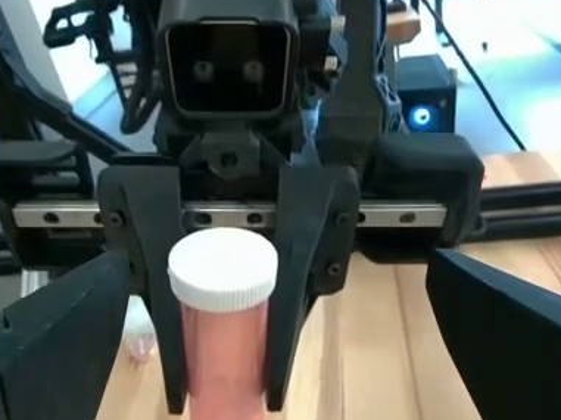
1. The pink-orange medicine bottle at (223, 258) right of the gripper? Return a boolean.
false
